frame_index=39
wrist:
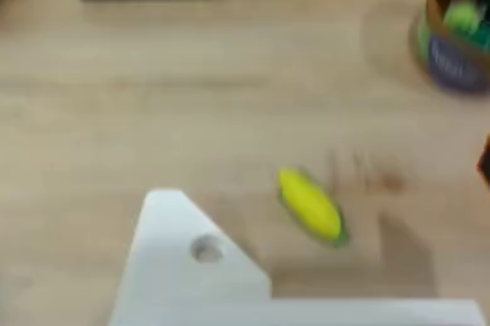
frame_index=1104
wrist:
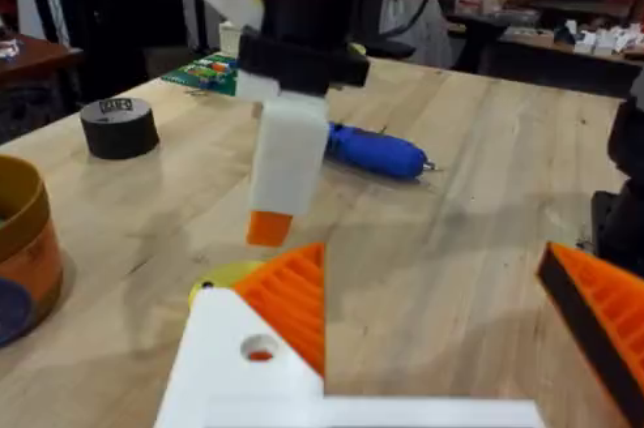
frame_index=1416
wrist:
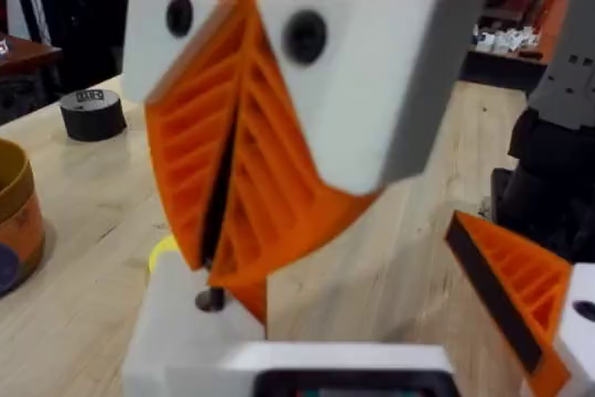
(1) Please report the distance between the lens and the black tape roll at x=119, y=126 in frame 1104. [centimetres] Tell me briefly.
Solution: 57.1 centimeters or so.
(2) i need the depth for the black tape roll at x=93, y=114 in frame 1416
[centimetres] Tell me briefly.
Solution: Approximately 57.1 centimeters.
